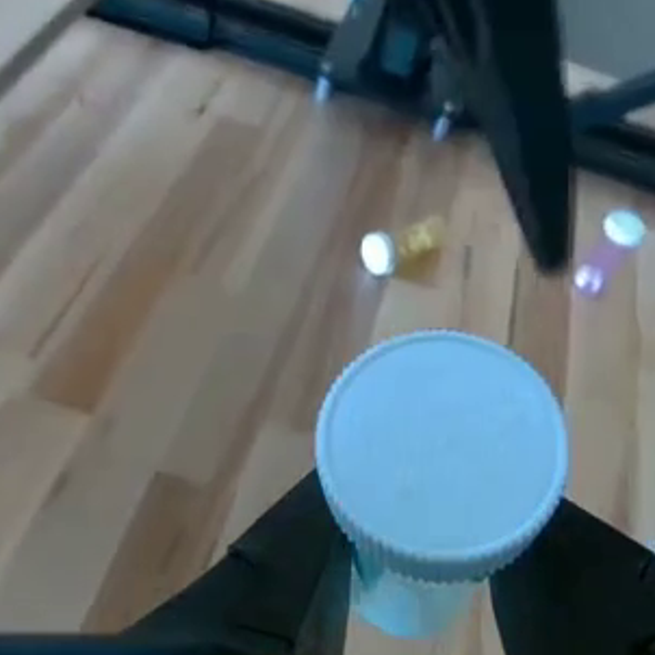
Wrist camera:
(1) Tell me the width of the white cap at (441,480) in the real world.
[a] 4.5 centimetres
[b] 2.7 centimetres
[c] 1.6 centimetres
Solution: [b]
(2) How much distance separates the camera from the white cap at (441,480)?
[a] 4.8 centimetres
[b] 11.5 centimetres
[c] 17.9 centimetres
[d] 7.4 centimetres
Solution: [d]
